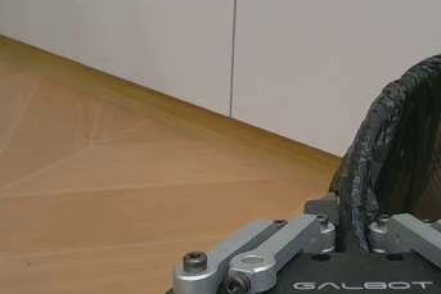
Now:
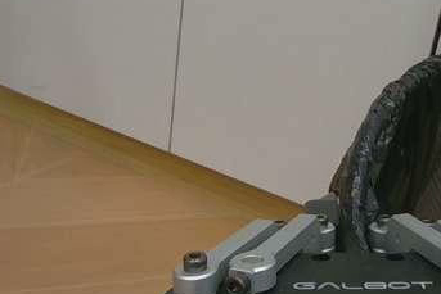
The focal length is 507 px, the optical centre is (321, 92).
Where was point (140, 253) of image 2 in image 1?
[207, 214]
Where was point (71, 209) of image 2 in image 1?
[141, 174]
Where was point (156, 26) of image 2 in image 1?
out of view
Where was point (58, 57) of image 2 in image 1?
[120, 29]
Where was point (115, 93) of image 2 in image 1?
[175, 62]
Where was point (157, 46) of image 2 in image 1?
[213, 14]
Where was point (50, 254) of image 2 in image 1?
[125, 216]
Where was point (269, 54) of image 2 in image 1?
[324, 16]
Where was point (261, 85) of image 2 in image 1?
[317, 48]
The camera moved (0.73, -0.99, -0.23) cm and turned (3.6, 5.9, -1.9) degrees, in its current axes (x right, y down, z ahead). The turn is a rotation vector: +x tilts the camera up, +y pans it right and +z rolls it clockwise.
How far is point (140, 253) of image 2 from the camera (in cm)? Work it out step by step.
Match in image 1: (207, 214)
Lens distortion: small
Without the rotation = (207, 214) rotated by (-3.6, -5.9, 1.9) degrees = (143, 248)
Shift in y = 248 - 253 = -5 px, too small to triangulate
Depth ≈ 73.2 cm
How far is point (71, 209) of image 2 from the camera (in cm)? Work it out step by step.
Match in image 1: (141, 174)
Lens distortion: small
Without the rotation = (141, 174) rotated by (-3.6, -5.9, 1.9) degrees = (74, 204)
Shift in y = 204 - 209 = -5 px, too small to triangulate
Depth ≈ 79.5 cm
